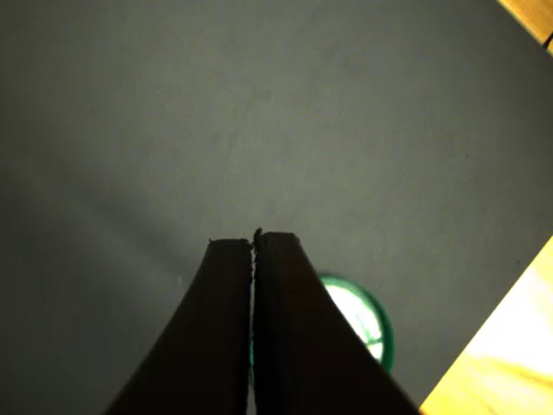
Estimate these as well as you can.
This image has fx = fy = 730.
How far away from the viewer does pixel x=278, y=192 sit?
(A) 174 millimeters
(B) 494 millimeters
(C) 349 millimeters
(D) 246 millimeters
C
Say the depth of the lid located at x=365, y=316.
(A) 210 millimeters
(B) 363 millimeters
B
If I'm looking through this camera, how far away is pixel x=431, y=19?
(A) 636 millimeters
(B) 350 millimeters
B
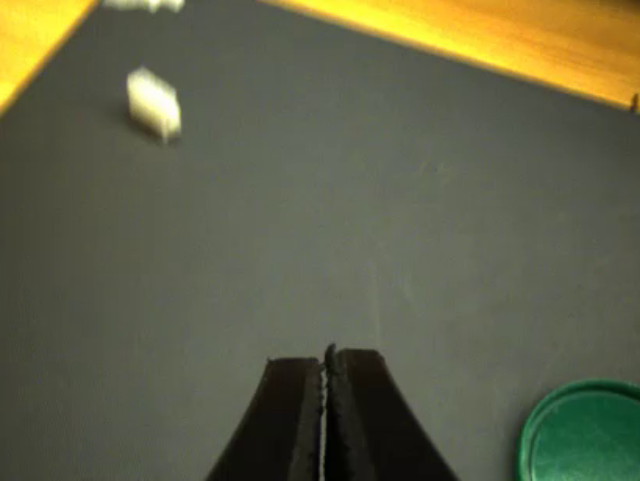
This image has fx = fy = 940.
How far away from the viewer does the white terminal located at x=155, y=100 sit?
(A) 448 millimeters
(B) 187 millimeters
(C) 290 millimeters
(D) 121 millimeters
A
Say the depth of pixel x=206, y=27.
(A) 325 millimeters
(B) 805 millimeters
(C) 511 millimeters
C
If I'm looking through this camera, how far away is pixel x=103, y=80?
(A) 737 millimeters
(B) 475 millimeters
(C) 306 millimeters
B
